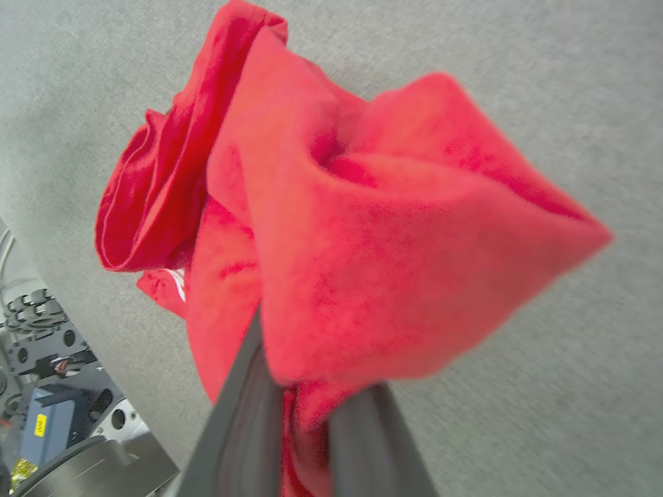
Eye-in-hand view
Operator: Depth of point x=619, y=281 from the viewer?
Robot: 16.7 cm
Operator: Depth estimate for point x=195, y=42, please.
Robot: 24.4 cm
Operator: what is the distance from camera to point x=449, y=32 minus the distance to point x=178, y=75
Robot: -3.7 cm
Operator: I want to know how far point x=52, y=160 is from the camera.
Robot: 26.8 cm
